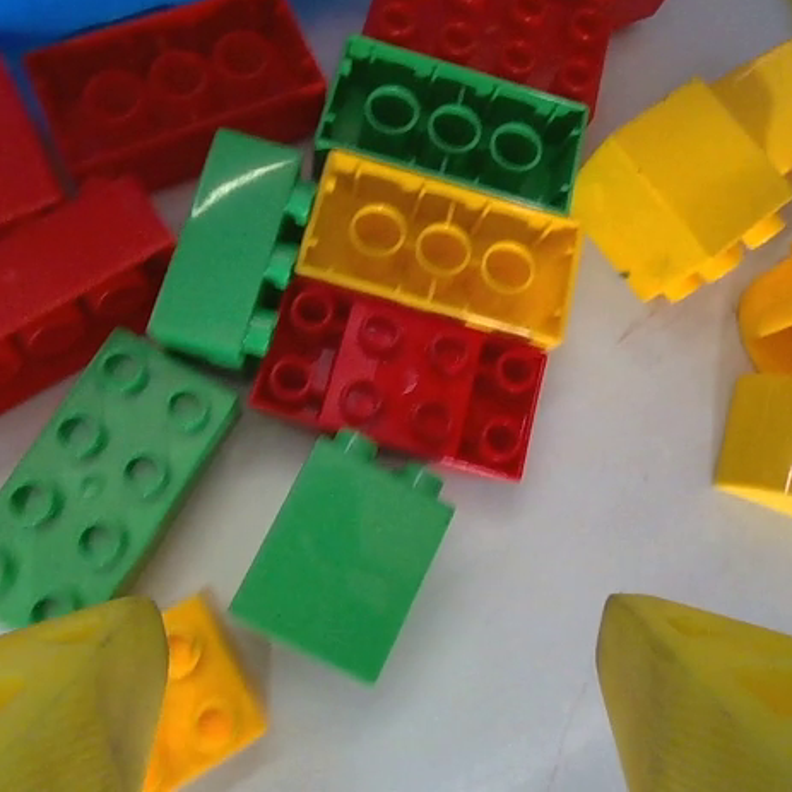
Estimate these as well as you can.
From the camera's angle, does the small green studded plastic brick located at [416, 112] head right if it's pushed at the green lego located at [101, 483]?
no

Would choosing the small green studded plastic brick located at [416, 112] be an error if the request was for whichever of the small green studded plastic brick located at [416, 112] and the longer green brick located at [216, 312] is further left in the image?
yes

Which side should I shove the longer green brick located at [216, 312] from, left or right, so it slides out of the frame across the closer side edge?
right

